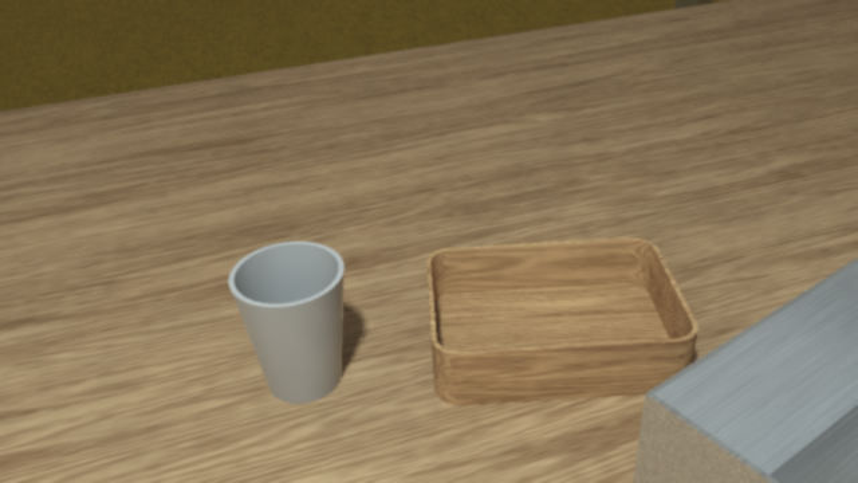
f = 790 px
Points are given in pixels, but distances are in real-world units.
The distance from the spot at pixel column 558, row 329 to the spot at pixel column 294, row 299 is 6.7 in.
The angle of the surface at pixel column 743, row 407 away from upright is 0 deg.
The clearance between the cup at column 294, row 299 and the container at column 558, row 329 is 2.0 in.
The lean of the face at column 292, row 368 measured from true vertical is 7 deg.
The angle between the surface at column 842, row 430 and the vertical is 90 deg.
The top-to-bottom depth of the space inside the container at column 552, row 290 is 1.4 in.
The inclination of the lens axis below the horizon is 33 deg.
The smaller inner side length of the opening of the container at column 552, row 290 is 4.1 in.
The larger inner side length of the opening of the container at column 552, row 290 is 5.8 in.
